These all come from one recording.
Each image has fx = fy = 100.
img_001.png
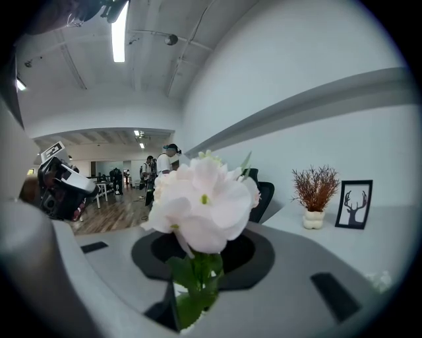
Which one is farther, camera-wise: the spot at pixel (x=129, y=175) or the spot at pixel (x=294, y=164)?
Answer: The spot at pixel (x=129, y=175).
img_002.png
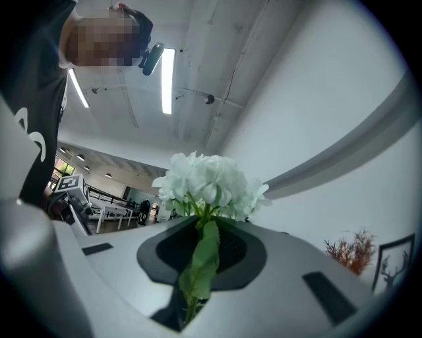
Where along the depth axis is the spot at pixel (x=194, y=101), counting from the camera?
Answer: About 1882 mm.
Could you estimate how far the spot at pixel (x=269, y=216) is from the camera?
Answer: About 888 mm.
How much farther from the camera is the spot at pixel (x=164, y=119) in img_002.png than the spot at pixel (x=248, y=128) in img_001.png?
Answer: 1494 mm.
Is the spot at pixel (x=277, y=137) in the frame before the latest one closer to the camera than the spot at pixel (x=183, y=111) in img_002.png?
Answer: Yes.
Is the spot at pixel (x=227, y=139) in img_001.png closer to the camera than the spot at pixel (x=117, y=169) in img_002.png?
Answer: Yes.
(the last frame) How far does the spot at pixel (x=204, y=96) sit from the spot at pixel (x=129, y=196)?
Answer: About 5865 mm.
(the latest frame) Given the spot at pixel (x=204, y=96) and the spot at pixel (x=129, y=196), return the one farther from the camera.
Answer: The spot at pixel (x=129, y=196).
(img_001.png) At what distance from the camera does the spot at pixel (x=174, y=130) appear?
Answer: About 2483 mm.
